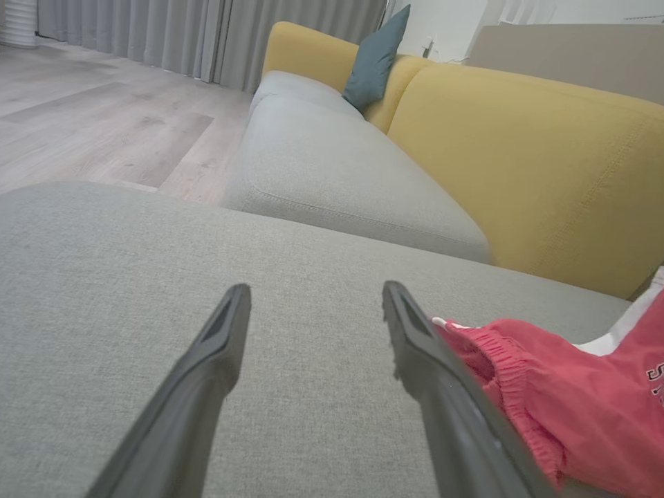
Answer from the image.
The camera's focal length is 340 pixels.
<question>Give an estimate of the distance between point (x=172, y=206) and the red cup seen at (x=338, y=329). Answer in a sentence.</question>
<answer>This image doesn't seem to have a red cup in it.</answer>
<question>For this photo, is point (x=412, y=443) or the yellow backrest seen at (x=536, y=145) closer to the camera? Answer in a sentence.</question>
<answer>Point (x=412, y=443) and the yellow backrest seen at (x=536, y=145) differ in depth, and the closer of them is point (x=412, y=443).</answer>
